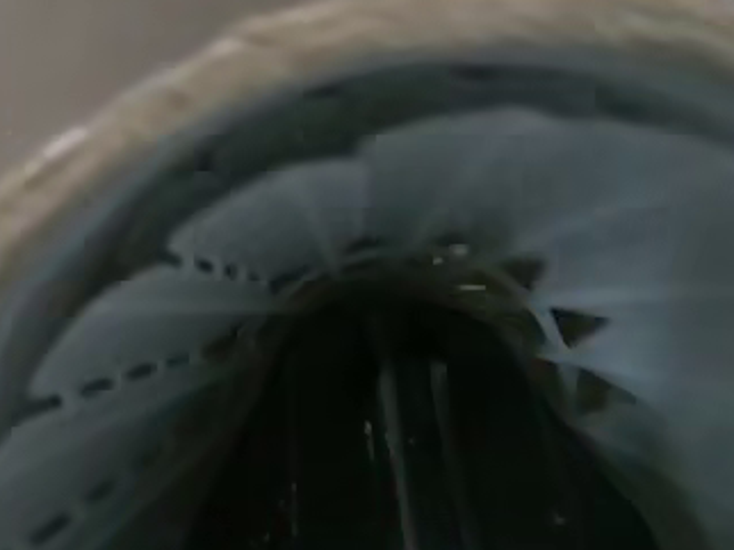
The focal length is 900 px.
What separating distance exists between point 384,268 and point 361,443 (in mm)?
19

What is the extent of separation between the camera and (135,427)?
0.068 metres

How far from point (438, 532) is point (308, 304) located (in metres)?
0.025

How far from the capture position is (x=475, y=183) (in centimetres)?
6.6

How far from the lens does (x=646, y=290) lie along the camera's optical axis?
70 mm

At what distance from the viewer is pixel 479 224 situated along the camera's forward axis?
72 mm

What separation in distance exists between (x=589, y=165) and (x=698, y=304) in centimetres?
1.6

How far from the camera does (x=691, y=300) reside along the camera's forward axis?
0.069 metres

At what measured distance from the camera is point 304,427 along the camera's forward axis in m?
0.067

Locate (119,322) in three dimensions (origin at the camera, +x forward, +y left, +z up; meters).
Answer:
(0.060, 0.017, -0.003)

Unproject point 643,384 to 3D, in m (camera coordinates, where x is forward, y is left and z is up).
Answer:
(0.075, -0.023, -0.009)

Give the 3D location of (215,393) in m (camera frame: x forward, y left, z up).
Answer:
(0.074, 0.013, -0.010)

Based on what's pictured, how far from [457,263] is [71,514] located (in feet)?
0.124

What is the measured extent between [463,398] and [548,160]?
2.0 cm

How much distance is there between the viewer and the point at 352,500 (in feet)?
0.204

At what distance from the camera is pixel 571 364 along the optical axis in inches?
3.10

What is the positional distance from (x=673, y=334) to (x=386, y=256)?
0.024 meters

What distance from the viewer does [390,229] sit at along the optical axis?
0.074 m
